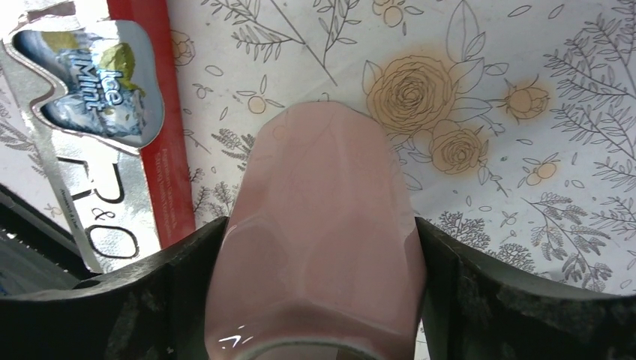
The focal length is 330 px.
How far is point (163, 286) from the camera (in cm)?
8.4
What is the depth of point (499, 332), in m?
0.07
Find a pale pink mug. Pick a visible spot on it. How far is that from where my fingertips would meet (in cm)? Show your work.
Where the fingertips would meet: at (319, 223), depth ≈ 14.9 cm
Pale pink mug: at (322, 239), depth ≈ 9.6 cm
Ahead = object depth - fingertip depth = 9.6 - 14.9 = -5.3 cm
Right of the fingertips ≈ 0.1 cm
Down from the fingertips ≈ -0.2 cm
Distance = sqrt(ahead^2 + right^2 + down^2) = sqrt((-5.3)^2 + 0.1^2 + (-0.2)^2) = 5.3 cm
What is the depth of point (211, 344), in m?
0.09
